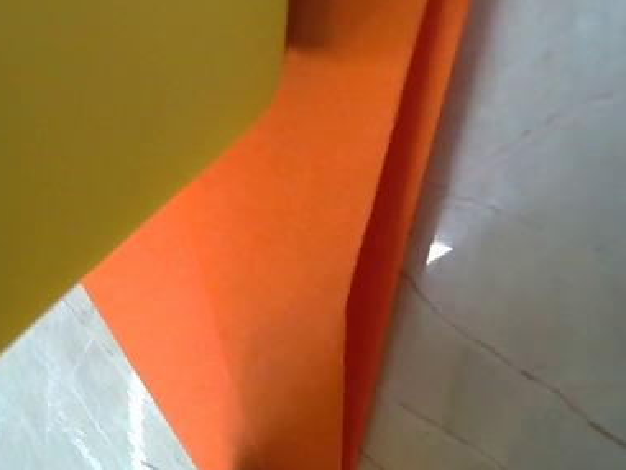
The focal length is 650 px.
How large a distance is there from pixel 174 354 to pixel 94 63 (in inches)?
2.27

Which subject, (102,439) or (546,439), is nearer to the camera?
(546,439)

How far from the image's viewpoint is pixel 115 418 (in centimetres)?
10.6

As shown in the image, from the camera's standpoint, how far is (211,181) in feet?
0.227

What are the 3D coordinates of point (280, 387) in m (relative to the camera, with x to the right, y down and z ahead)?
(-0.004, 0.018, 0.075)

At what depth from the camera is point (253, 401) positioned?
7.8cm

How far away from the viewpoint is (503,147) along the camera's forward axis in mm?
54

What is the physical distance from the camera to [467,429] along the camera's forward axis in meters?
0.066

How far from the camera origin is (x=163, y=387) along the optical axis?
89mm

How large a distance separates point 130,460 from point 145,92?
88 millimetres

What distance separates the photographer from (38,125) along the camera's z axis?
0.103 feet

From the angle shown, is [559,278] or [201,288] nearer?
[559,278]

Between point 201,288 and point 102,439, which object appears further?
point 102,439

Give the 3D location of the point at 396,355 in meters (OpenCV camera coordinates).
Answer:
(0.009, 0.013, 0.068)

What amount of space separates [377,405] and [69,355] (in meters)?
0.061

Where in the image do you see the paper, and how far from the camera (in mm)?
(294, 291), 69 mm

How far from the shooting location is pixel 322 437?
7.5cm

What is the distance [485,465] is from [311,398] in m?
0.020
